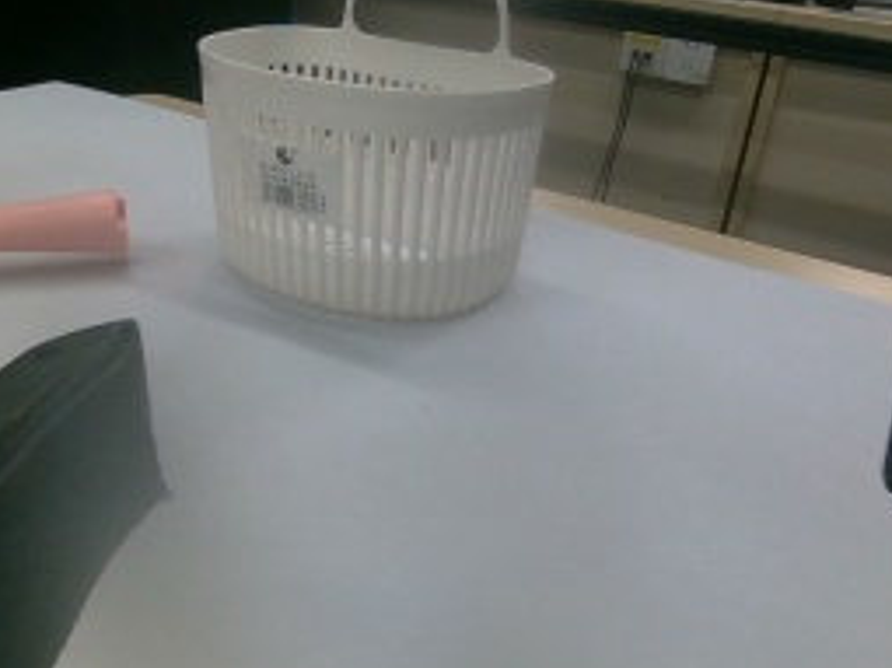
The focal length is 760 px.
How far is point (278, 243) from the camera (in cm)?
32.2
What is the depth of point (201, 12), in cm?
131.5
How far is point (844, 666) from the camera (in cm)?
19.0
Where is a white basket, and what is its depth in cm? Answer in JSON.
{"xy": [376, 134], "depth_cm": 28.6}
